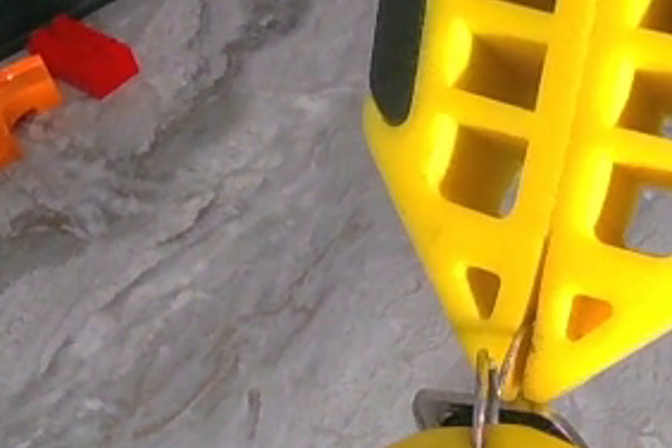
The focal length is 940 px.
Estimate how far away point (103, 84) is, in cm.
54.6
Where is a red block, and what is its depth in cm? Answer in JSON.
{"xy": [79, 56], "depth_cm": 54.8}
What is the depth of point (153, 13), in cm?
60.5
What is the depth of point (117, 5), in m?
0.62
